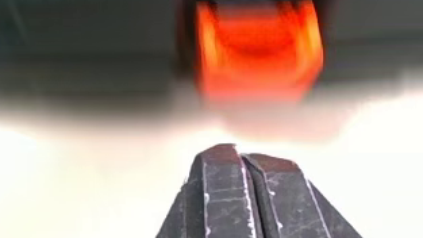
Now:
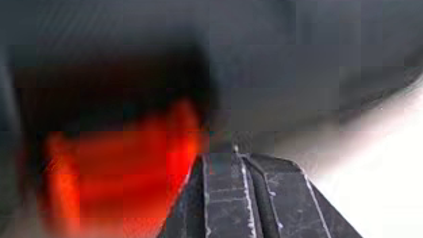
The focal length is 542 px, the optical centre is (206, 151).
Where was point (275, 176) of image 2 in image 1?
on the gripper
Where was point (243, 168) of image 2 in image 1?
on the gripper
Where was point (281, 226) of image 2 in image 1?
on the gripper
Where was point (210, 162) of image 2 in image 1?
on the gripper
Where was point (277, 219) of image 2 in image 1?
on the gripper
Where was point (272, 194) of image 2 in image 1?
on the gripper
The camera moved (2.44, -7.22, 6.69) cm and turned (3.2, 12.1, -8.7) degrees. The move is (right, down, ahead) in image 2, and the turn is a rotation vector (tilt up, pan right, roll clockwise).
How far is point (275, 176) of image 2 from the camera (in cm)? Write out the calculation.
In image 1: it moves with the camera, so can't triangulate
Depth ≈ 8.1 cm
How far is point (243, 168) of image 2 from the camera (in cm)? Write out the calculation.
In image 1: it moves with the camera, so can't triangulate
Depth ≈ 8.3 cm
